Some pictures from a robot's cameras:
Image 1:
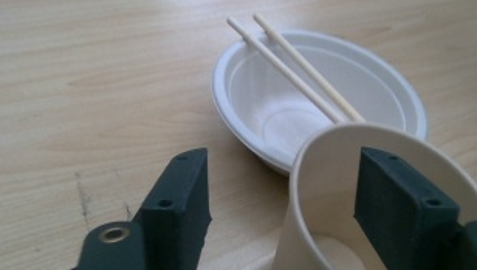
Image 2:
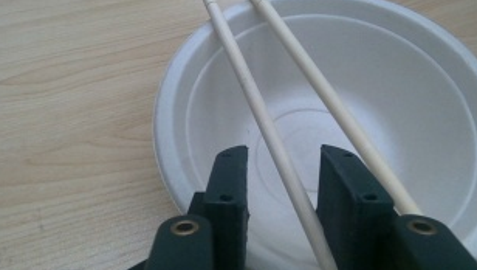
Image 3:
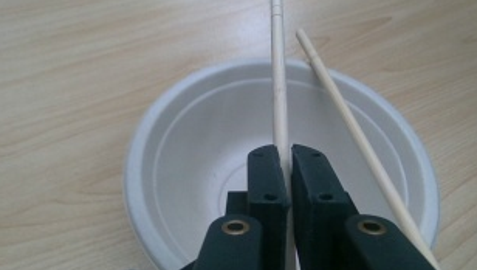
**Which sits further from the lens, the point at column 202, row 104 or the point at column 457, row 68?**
the point at column 457, row 68

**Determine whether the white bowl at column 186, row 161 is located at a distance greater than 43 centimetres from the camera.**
no

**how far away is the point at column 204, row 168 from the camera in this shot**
approx. 18.5 centimetres

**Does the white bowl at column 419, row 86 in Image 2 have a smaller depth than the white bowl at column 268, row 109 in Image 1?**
yes

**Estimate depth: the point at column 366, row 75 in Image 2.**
approx. 17.7 centimetres

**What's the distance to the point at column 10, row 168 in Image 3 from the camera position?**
approx. 19.0 centimetres

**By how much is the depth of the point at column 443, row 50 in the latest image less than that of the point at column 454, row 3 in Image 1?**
17.3 centimetres

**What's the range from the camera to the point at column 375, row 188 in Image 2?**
approx. 7.7 centimetres

